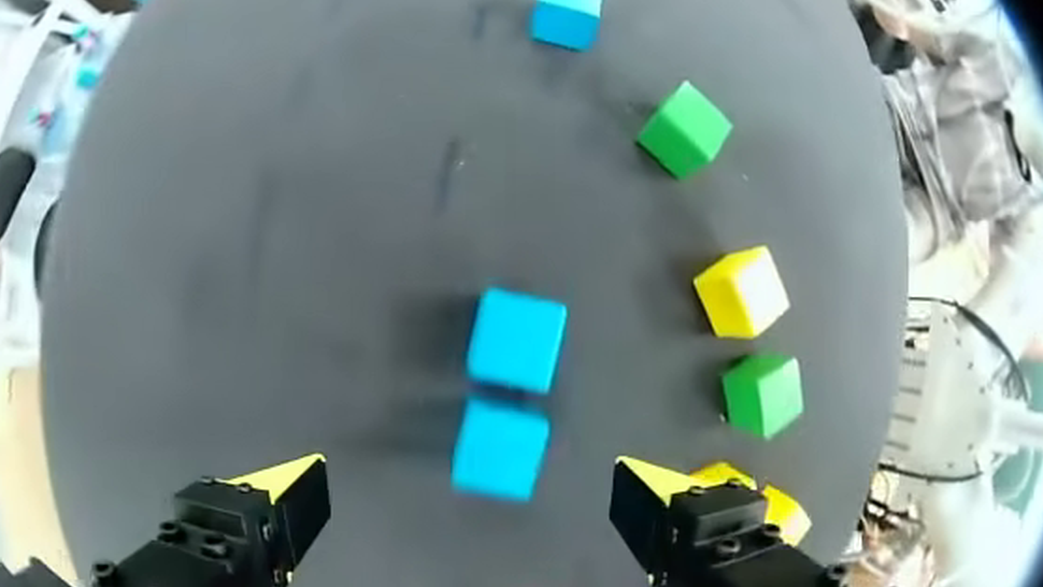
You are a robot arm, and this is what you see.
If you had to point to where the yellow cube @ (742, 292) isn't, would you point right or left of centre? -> left
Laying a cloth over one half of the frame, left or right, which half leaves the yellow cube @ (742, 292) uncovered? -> left
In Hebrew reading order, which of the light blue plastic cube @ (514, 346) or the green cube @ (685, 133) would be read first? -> the green cube
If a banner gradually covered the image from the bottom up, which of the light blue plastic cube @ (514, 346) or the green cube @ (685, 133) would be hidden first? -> the light blue plastic cube
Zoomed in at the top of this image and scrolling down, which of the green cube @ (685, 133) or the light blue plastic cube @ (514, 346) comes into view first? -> the green cube
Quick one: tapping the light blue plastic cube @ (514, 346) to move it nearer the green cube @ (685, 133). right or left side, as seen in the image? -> left
